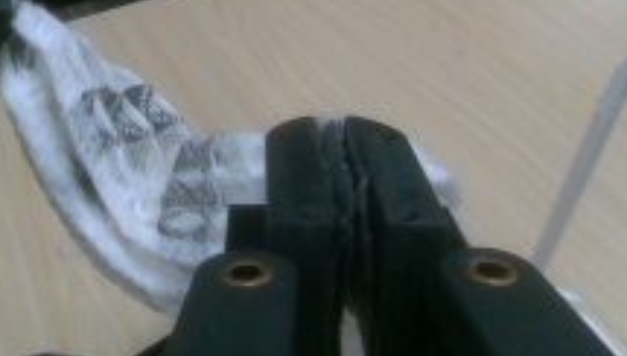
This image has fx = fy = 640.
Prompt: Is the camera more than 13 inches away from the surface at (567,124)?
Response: Yep.

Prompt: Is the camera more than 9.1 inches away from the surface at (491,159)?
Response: Yep.

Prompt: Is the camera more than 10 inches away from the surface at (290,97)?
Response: Yep.

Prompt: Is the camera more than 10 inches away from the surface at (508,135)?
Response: Yep.

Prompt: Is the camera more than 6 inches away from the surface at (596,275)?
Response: Yep.

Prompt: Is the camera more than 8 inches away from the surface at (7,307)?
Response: Yep.

